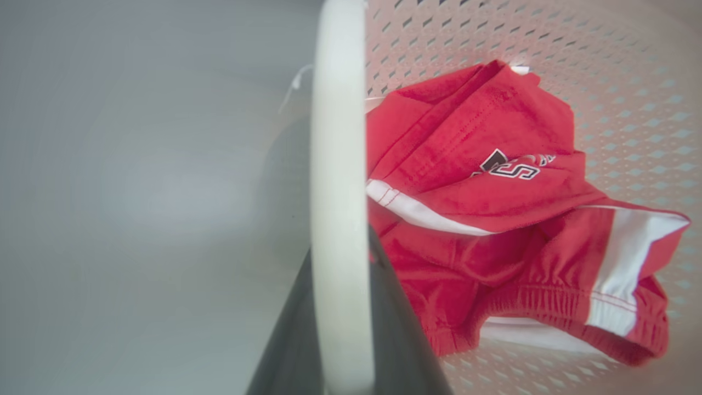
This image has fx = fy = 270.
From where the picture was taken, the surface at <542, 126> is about 170 mm away.
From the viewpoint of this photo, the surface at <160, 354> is 206 mm away.
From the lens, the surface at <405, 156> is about 180 mm away.
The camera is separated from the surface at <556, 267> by 142 mm.
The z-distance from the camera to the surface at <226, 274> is 217 mm.
